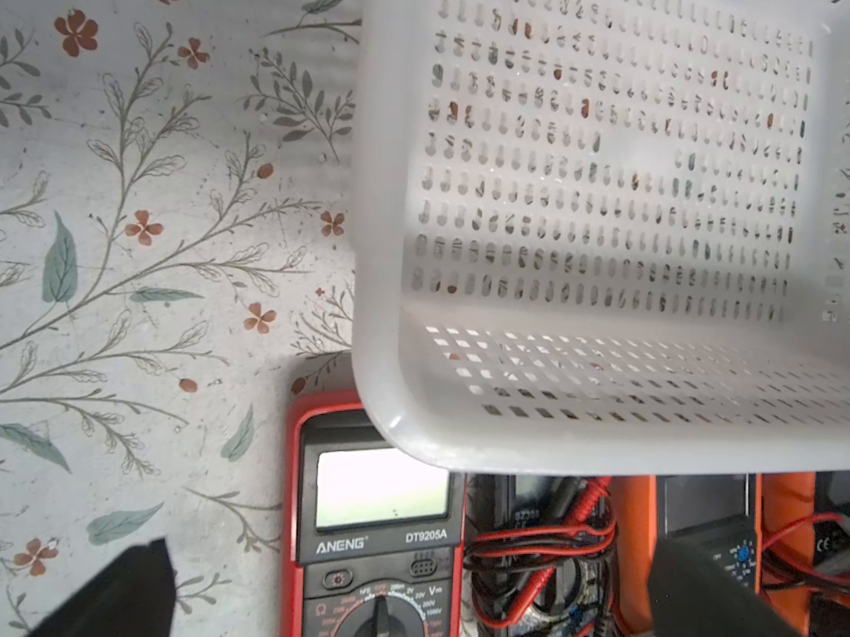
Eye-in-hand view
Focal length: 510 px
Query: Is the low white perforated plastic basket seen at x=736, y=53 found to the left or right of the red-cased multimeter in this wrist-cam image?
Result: Right.
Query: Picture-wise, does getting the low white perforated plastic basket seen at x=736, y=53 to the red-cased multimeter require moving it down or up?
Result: Down.
